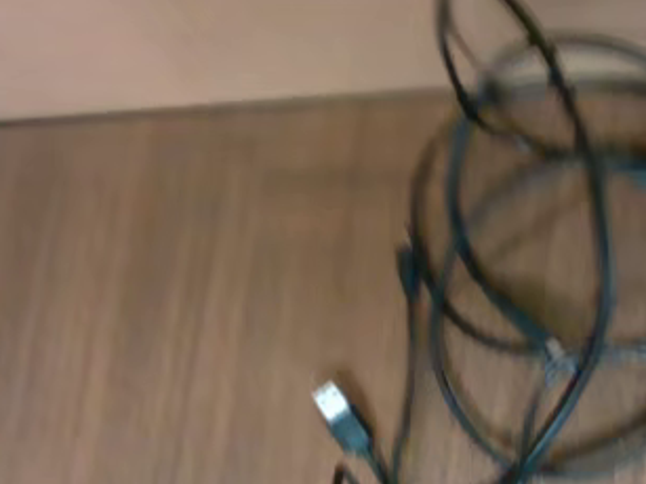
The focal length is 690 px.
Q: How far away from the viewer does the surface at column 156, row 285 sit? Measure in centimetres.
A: 38.4 centimetres
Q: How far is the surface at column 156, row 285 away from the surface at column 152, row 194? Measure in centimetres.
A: 5.2 centimetres
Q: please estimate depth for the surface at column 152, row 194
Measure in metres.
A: 0.397 metres
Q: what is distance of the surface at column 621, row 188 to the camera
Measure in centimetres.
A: 25.7 centimetres
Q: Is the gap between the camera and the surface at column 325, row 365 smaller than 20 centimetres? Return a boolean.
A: false
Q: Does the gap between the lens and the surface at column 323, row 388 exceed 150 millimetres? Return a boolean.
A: true
